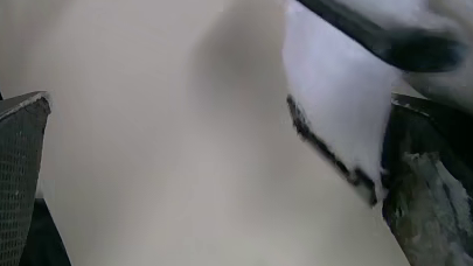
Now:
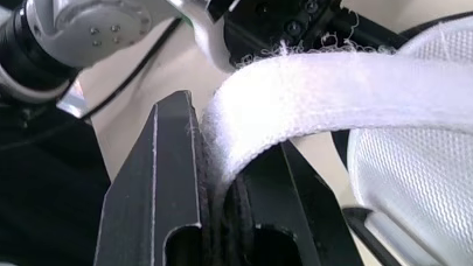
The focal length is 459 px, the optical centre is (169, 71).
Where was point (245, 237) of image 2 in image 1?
on the gripper
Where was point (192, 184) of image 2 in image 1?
on the gripper
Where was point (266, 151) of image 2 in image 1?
on the gripper
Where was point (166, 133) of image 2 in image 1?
on the gripper
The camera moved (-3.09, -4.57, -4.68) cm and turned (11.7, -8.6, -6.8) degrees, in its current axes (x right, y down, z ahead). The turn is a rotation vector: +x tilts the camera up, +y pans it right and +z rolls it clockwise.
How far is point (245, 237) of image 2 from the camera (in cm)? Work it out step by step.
Match in image 1: it moves with the camera, so can't triangulate
Depth ≈ 6.2 cm
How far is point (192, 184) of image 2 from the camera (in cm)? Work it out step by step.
Match in image 1: it moves with the camera, so can't triangulate
Depth ≈ 6.4 cm
